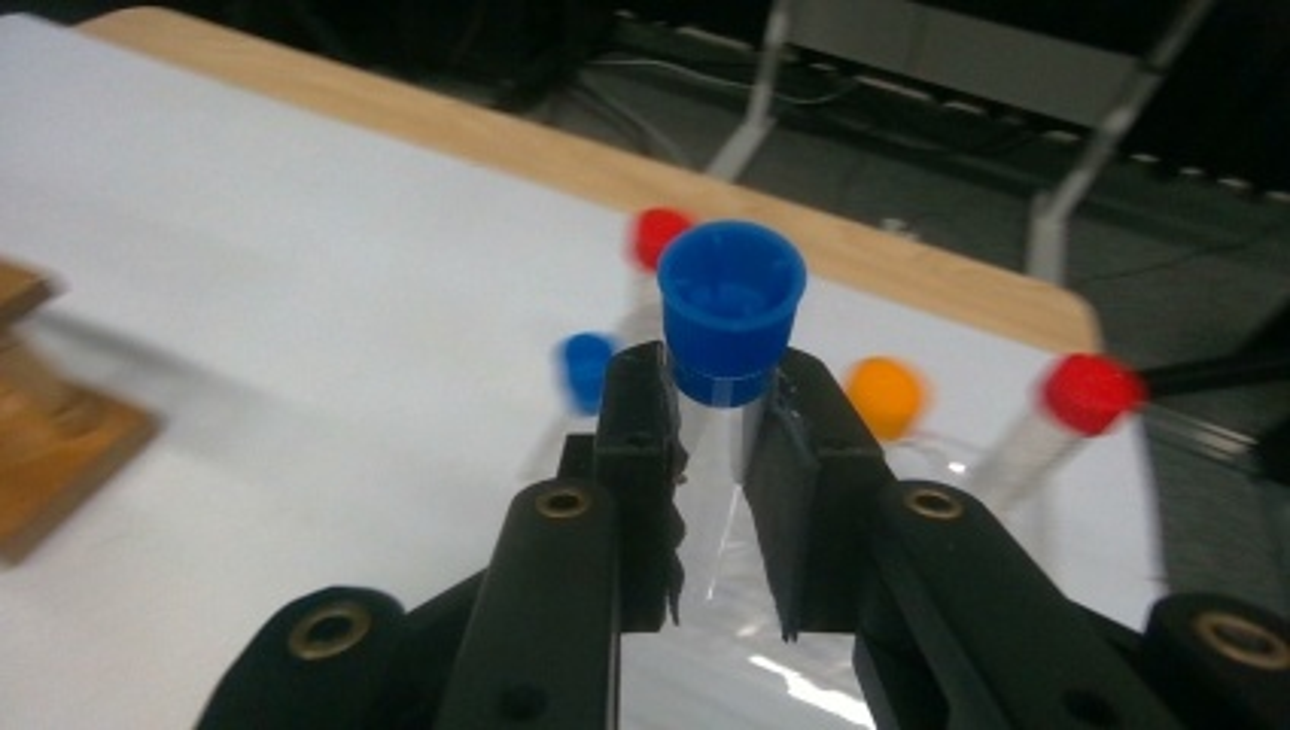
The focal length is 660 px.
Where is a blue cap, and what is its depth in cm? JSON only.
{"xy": [588, 348], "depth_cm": 17.4}
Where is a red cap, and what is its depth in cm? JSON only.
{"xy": [1093, 387], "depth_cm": 16.9}
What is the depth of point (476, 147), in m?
0.478
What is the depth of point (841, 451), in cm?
7.3
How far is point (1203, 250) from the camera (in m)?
1.561
